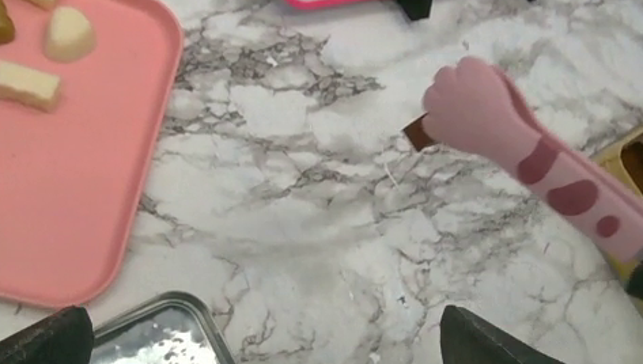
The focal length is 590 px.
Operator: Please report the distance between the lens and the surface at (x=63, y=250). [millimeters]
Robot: I'd say 324 mm.
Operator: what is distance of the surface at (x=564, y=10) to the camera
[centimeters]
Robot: It's about 60.2 cm away.
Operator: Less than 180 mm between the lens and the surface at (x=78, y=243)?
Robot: no
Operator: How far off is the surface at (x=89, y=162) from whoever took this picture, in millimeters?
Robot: Its depth is about 351 mm.
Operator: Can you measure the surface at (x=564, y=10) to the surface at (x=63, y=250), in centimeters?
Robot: Roughly 51.5 cm.
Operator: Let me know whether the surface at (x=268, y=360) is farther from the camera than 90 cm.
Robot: no
